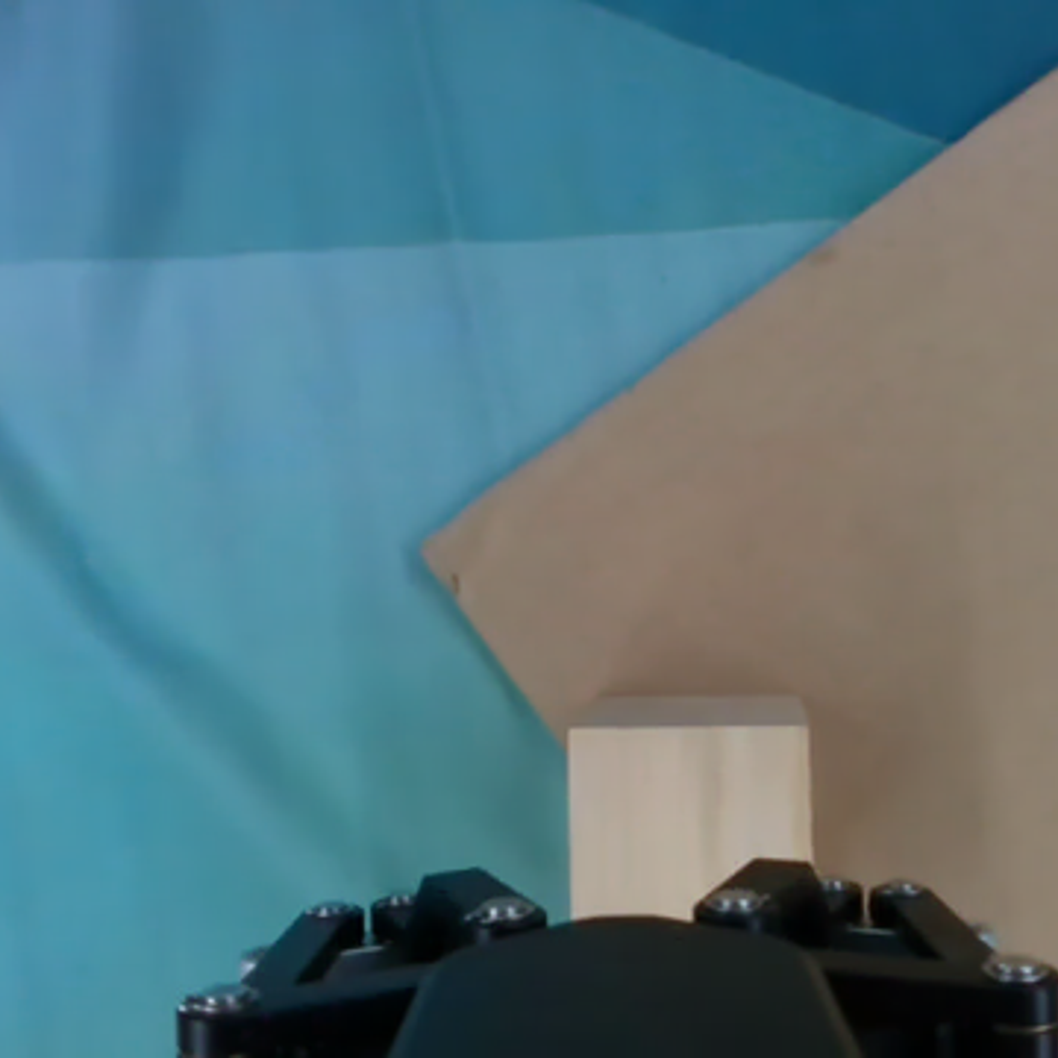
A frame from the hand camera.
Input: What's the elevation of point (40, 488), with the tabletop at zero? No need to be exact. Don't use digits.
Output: zero centimetres
